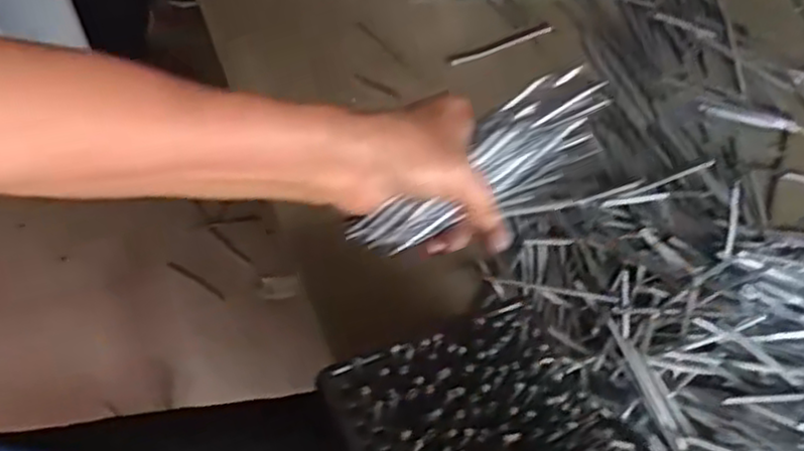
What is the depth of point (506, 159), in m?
0.409
